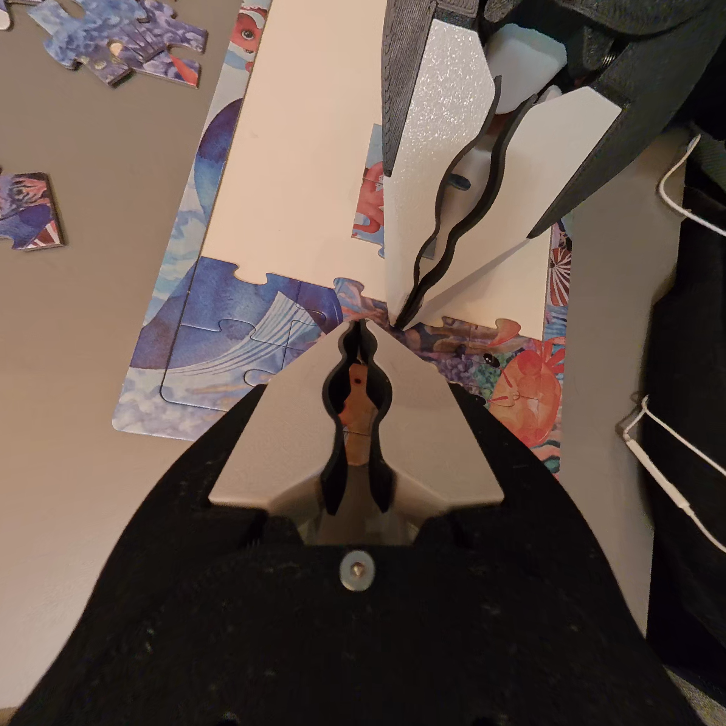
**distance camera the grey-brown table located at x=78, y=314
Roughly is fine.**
13 cm

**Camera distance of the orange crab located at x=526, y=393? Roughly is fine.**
17 cm

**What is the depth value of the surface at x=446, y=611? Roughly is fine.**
5 cm

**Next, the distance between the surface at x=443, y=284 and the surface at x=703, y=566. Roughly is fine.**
19 cm

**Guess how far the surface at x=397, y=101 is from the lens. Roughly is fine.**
10 cm

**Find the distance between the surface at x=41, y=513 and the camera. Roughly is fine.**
12 cm

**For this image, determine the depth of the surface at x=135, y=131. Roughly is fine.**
14 cm

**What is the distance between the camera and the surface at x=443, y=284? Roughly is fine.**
13 cm

